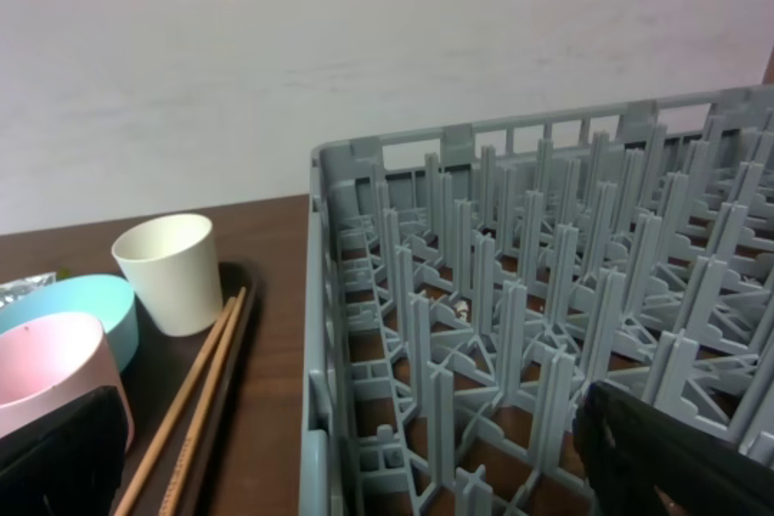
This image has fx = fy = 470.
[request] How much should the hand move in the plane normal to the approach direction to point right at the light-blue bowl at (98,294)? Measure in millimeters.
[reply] left 207 mm, then down 119 mm
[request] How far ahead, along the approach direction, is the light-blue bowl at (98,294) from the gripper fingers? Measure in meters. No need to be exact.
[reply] 0.27 m
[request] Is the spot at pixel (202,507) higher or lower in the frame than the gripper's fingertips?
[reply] lower
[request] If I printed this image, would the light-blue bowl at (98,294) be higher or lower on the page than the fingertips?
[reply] higher
